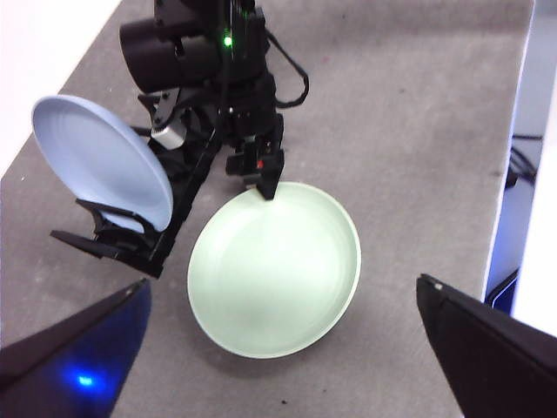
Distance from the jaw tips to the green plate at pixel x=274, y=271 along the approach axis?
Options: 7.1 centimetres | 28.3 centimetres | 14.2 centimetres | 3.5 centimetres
28.3 centimetres
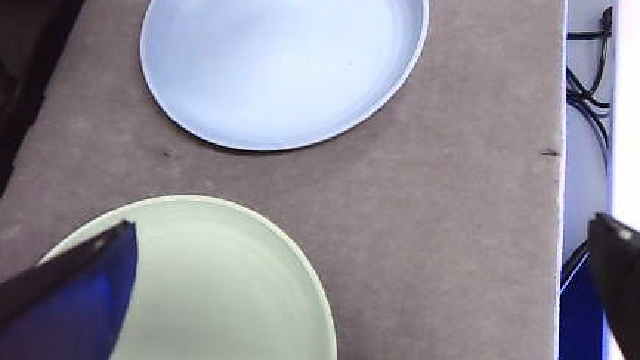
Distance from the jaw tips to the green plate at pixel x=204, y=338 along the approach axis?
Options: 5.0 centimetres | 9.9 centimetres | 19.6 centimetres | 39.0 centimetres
19.6 centimetres
